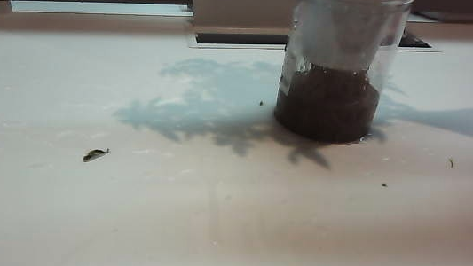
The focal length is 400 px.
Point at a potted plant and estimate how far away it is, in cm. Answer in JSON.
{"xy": [350, 19], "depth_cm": 33.8}
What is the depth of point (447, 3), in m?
0.74
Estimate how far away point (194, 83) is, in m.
0.50
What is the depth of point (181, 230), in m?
0.30
